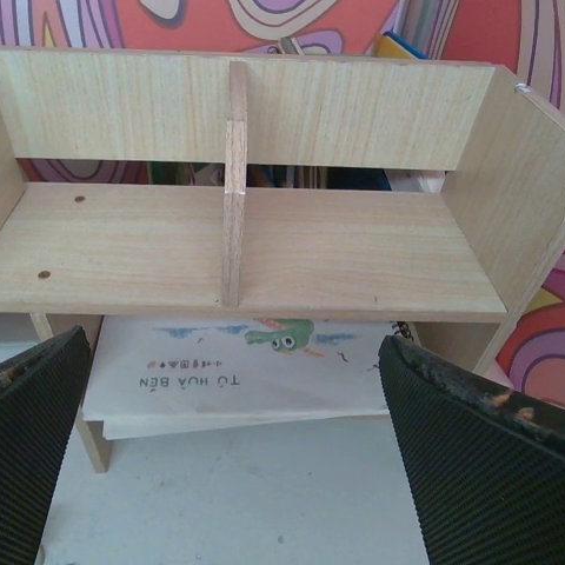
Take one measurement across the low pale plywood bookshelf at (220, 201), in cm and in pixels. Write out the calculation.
Physical span ≈ 18.2 cm
Edge pixels: (213, 315), (231, 56)
Span in the image = √((231 − 213)² + (315 − 56)²) = 260 px
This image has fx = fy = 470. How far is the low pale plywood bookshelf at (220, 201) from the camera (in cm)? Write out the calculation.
Depth = focal length × physical span ÷ span in the image = 470 × 18.2 ÷ 260 = 32.9 cm
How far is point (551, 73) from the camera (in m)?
0.410
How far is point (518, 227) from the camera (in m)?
0.298
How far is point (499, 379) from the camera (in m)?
0.495
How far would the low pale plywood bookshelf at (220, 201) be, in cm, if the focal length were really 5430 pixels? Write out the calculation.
Depth = focal length × physical span ÷ span in the image = 5430 × 18.2 ÷ 260 = 380.1 cm
